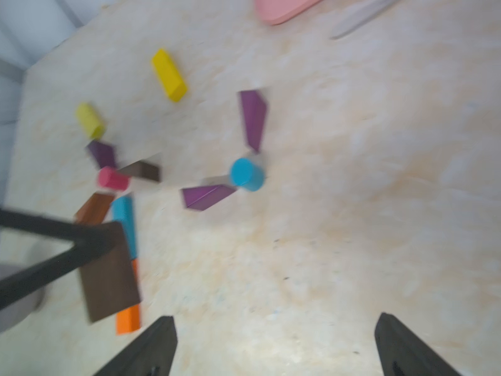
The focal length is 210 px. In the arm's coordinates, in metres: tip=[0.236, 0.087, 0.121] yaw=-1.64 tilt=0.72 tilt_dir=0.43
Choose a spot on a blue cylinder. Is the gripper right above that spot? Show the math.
Blue cylinder: at (247, 175)
Where the gripper would land: (325, 276)
Offset right in the picture ≈ -0.071 m
Offset up in the picture ≈ 0.090 m
Picture right, in the arm's axes = (cos(yaw), sin(yaw)) = (cos(-1.64), sin(-1.64)) = (-0.069, -0.998)
Picture up, in the arm's axes = (-sin(yaw), cos(yaw)) = (0.998, -0.069)
Move = offset right · picture right + offset up · picture up = -0.071 · (-0.069, -0.998) + 0.090 · (0.998, -0.069) = (0.095, 0.065) m
Goal = tip + move = (0.236, 0.087) + (0.095, 0.065) = (0.331, 0.152) m
Length of the move = √(0.095² + 0.065²) = 0.115 m
Lined up (within 0.02 m)? 0.115 ≥ 0.02, so no
